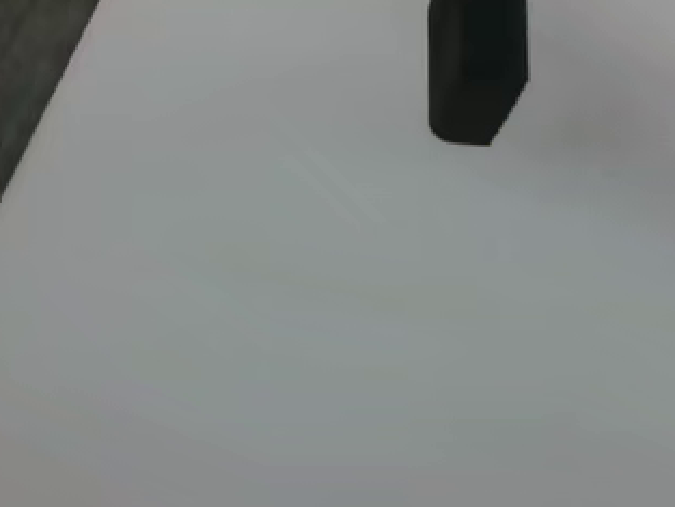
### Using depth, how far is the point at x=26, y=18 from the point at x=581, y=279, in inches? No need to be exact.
41 in.

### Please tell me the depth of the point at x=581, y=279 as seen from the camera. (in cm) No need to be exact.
25 cm.

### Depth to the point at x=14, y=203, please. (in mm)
264 mm.

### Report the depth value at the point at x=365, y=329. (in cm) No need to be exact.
25 cm.

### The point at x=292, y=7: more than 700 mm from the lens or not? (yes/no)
No.

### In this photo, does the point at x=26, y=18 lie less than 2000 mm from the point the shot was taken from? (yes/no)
Yes.

